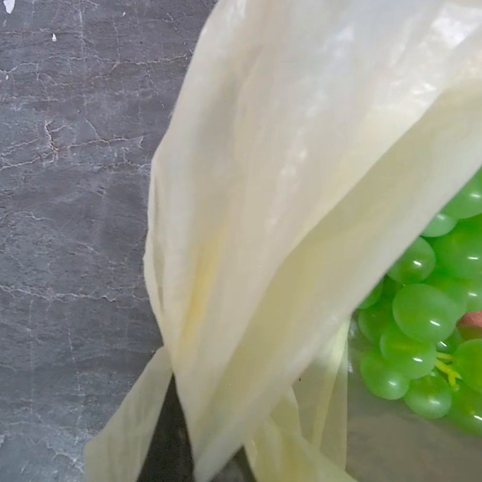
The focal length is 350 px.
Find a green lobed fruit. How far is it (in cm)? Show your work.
Location: (427, 398)
Edges: (419, 416), (440, 375)
Size in the image = sqrt((440 - 419)^2 + (416 - 375)^2) = 46 px
Actual size ≈ 1.8 cm
Distance from the camera = focal length * actual size / size in the image = 350 * 1.8 / 46 = 13.7 cm
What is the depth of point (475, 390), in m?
0.133
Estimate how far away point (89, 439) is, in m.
0.142
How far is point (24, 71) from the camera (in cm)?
18.7
